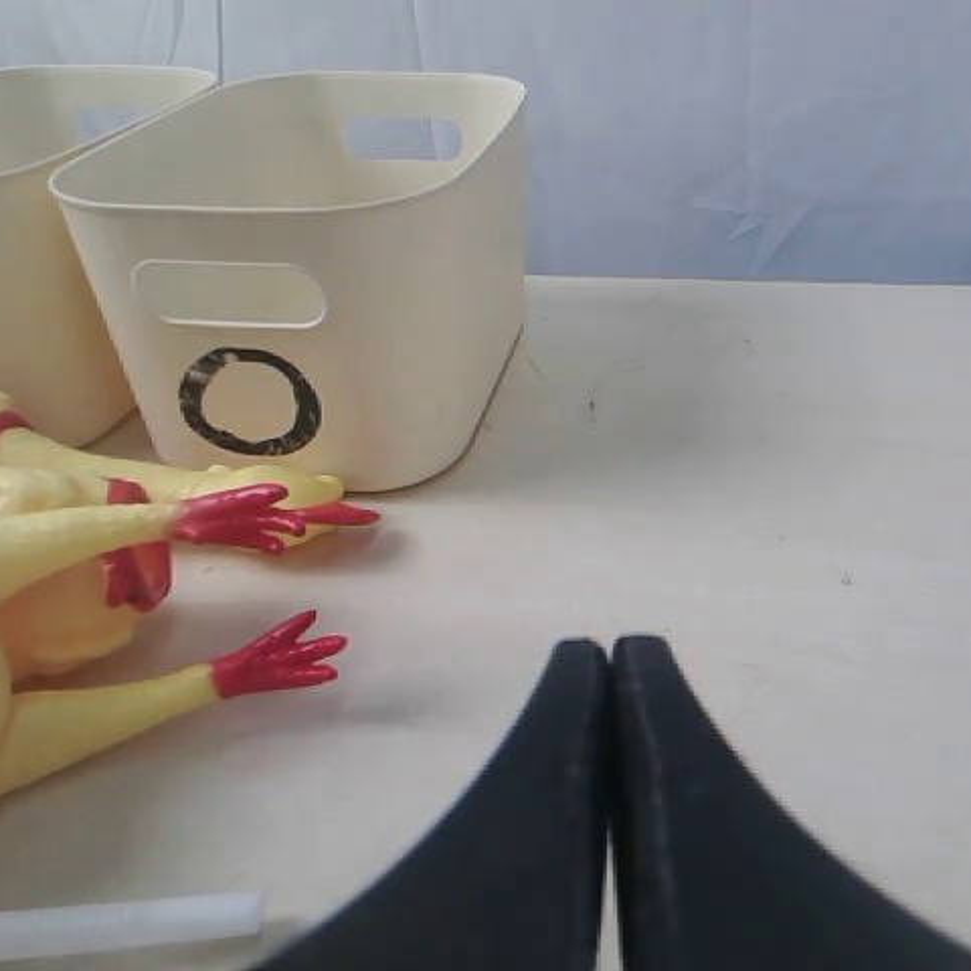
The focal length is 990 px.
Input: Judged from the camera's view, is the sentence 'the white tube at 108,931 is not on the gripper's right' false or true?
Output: true
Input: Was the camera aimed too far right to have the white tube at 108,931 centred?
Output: yes
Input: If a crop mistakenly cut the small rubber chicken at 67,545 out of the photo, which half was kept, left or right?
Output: right
